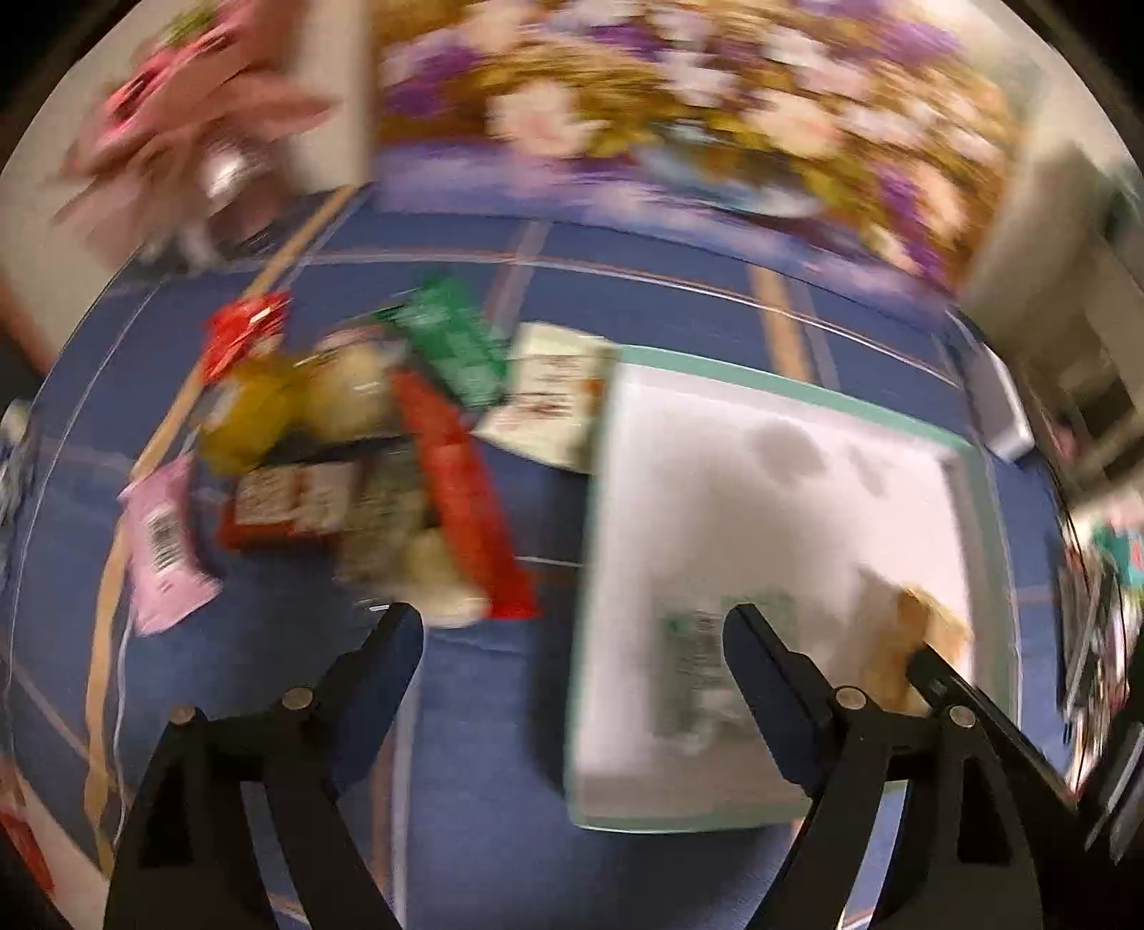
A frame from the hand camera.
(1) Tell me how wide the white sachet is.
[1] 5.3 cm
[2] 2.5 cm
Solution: [1]
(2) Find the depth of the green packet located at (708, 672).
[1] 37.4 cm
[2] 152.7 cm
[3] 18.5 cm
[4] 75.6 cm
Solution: [3]
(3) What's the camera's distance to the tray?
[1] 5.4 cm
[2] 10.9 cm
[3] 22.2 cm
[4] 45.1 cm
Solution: [3]
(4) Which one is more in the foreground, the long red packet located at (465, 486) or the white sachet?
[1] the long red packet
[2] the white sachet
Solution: [1]
